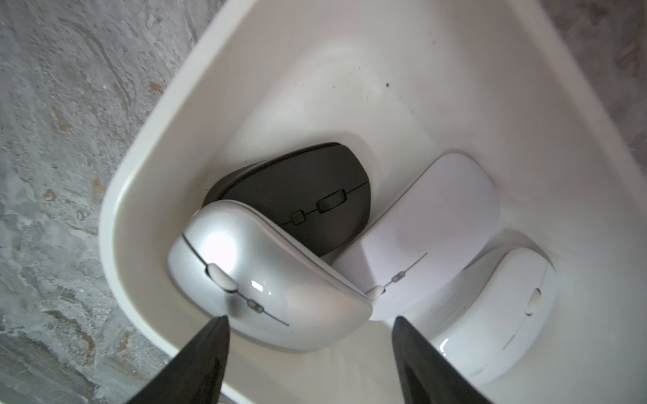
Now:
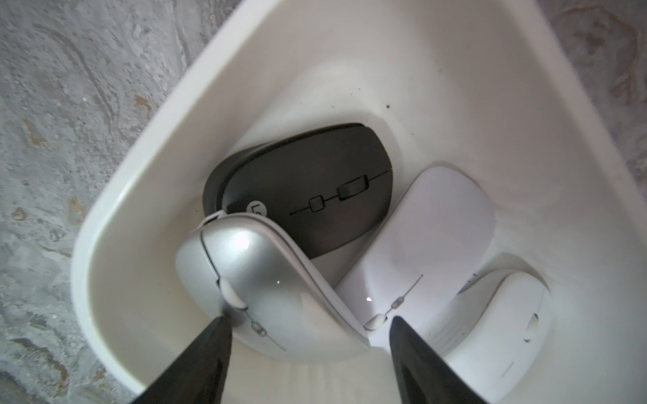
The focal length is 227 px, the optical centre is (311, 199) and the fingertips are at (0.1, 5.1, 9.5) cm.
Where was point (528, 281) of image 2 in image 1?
[530, 257]
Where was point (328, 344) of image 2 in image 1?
[328, 314]
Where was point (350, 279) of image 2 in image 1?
[348, 255]
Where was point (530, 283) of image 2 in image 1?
[533, 259]
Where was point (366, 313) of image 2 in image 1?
[366, 284]
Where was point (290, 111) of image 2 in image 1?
[292, 93]
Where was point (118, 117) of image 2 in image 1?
[135, 103]
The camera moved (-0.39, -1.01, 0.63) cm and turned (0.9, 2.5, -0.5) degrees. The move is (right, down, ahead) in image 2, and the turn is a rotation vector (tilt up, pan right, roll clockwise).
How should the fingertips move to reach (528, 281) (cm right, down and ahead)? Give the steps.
Match in image 1: (530, 257)
Lens distortion: small
Without the rotation = (530, 257) rotated by (-0.9, -2.5, 0.5) degrees = (512, 260)
Disparity in y = 260 − 281 = -21 px
Pixels from centre = 260 − 199 = 61 px
Depth = (focal length × move down − pixels from centre × move ahead) ÷ disparity = (227 × (-1.01) − 61 × 0.63) ÷ (-21) = (-229.27 − 38.43) ÷ (-21) = -267.7 ÷ (-21) = 12.7 cm
Right of the camera ≈ 12.3 cm
Down from the camera ≈ 4.3 cm
Offset = (right, down, depth) − fingertips = (12.3, 4.3, 12.7) − (0.1, 5.1, 9.5) = (12.2, -0.8, 3.2) cm
Between the fingers? no
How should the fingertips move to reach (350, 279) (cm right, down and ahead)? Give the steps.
Match in image 1: (348, 255)
Lens distortion: small
Without the rotation = (348, 255) rotated by (-0.9, -2.5, 0.5) degrees = (338, 259)
Disparity in y = 259 − 279 = -20 px
Pixels from centre = 259 − 199 = 60 px
Depth = (focal length × move down − pixels from centre × move ahead) ÷ disparity = (227 × (-1.01) − 60 × 0.63) ÷ (-20) = (-229.27 − 37.8) ÷ (-20) = -267.07 ÷ (-20) = 13.4 cm
Right of the camera ≈ 2.3 cm
Down from the camera ≈ 4.4 cm
Offset = (right, down, depth) − fingertips = (2.3, 4.4, 13.4) − (0.1, 5.1, 9.5) = (2.2, -0.7, 3.9) cm
Between the fingers? no
